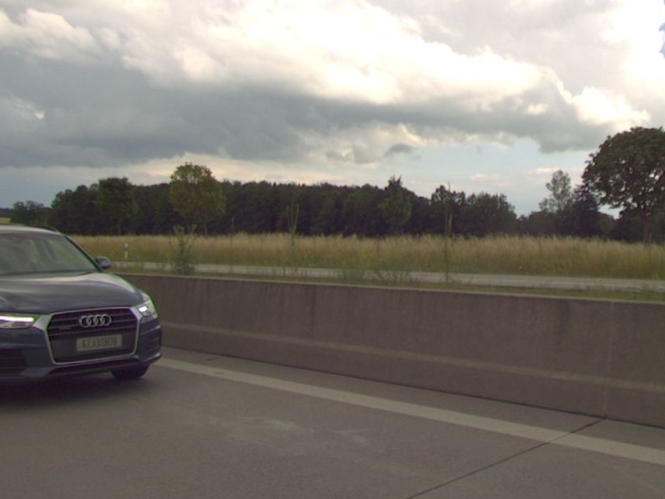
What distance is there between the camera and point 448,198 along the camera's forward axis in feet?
24.4

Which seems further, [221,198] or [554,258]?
[221,198]

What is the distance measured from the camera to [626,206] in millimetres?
37063

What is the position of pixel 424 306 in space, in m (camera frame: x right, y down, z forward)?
(0.90, 0.52, 7.41)

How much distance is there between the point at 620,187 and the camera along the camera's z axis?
36.9m

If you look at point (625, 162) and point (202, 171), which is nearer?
point (625, 162)

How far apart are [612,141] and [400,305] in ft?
111

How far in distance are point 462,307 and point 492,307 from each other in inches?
13.0

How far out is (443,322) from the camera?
7209 mm

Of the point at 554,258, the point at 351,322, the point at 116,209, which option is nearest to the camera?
the point at 351,322

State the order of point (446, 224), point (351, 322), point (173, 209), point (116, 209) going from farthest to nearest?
point (116, 209) → point (173, 209) → point (351, 322) → point (446, 224)

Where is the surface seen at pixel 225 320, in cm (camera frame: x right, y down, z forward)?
(-129, 84, 974)

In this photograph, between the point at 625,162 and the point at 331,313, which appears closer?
the point at 331,313

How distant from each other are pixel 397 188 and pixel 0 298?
135ft

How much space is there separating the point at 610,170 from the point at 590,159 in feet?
10.5

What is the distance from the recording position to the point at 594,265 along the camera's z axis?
99.5 feet

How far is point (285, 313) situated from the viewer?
8901 millimetres

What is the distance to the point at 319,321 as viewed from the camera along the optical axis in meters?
8.46

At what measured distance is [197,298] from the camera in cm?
1018

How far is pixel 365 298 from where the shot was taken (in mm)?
8011

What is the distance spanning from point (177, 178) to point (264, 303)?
189 feet

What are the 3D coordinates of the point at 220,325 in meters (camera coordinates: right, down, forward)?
(-1.34, 0.90, 9.70)

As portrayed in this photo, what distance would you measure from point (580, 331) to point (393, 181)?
4423 centimetres
